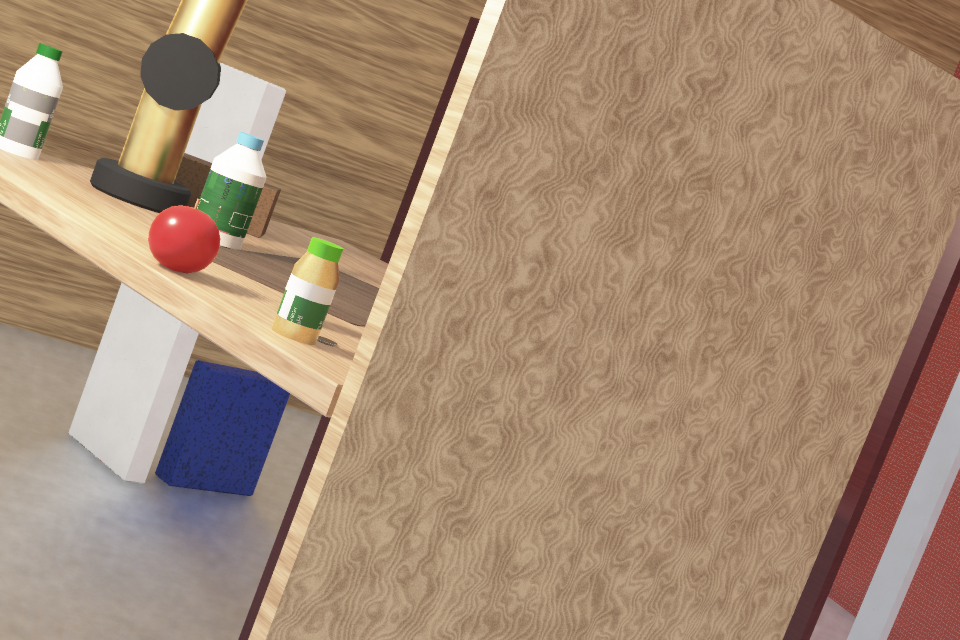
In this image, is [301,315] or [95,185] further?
[95,185]

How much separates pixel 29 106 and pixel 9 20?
96.61 inches

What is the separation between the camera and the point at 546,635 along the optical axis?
4.881ft

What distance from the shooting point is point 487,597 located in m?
1.414

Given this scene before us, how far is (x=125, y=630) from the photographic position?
2.593 meters

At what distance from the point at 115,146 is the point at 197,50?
2604 millimetres

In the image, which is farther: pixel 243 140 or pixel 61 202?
pixel 243 140

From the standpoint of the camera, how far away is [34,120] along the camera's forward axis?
6.379 ft

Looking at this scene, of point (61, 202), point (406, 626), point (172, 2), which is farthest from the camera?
point (172, 2)

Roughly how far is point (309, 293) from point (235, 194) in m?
0.465

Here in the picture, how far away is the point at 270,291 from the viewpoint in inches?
63.97

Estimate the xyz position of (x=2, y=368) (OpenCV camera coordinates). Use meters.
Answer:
(-1.204, 0.122, 3.927)

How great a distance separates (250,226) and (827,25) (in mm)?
870

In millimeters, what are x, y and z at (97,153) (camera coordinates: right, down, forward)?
(-1075, -468, 4376)

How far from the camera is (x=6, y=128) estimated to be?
1.943 metres

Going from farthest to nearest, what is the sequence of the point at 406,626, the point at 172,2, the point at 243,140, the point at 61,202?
the point at 172,2 → the point at 243,140 → the point at 61,202 → the point at 406,626

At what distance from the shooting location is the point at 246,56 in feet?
14.581

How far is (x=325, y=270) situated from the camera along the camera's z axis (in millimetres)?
1388

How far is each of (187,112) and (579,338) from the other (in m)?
0.750

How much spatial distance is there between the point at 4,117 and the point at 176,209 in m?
0.555

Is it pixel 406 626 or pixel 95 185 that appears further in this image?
pixel 95 185

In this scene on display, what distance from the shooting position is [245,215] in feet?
6.003

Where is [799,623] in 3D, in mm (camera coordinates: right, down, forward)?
(380, 361, 1854)
